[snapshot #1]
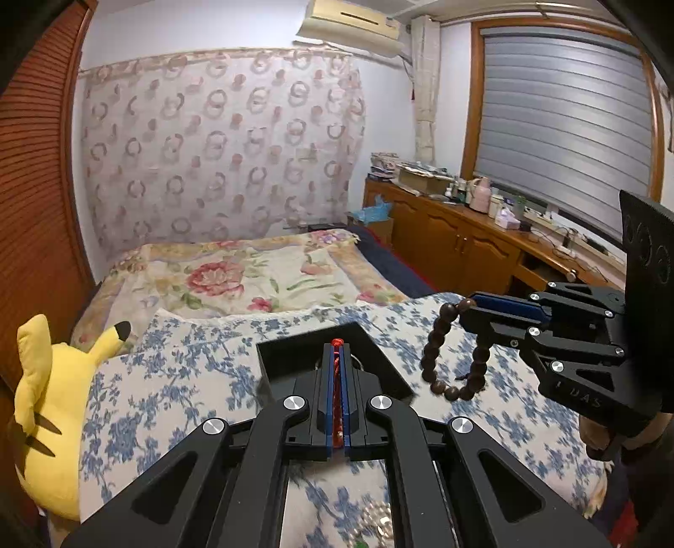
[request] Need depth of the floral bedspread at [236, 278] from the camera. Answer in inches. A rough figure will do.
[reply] 40
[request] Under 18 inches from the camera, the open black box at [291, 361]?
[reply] yes
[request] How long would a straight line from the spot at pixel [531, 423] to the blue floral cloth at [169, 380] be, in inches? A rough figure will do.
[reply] 19
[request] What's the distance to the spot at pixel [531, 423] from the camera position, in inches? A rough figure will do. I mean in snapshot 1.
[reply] 9
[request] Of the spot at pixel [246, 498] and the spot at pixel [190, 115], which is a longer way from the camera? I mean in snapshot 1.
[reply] spot at pixel [190, 115]
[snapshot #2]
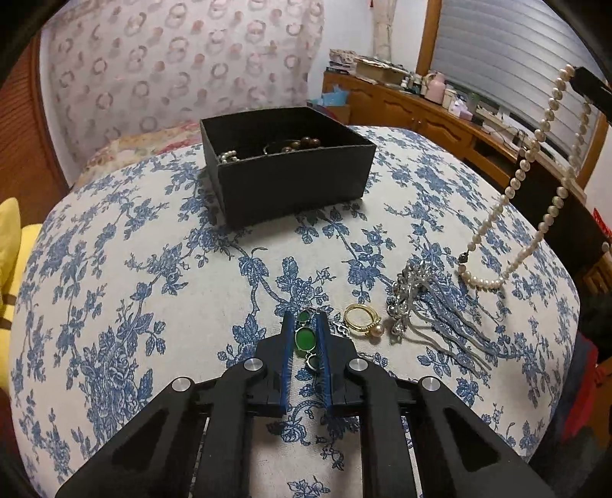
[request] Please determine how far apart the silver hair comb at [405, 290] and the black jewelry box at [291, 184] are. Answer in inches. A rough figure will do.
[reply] 4
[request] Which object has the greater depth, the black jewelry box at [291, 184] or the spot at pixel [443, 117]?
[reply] spot at pixel [443, 117]
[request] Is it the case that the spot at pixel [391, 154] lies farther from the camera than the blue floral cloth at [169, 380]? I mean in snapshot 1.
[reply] yes
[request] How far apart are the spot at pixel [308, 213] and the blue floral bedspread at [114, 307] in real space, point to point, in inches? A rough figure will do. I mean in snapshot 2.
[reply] 7
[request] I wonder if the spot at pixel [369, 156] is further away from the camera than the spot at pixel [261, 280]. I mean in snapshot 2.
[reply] yes
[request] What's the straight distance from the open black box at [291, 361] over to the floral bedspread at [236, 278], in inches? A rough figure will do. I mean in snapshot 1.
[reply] 32
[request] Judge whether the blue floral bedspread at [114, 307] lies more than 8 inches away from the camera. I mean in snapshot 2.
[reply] no
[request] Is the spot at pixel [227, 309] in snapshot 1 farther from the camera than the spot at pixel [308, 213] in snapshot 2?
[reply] yes
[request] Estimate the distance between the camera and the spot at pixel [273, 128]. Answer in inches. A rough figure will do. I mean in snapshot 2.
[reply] 9
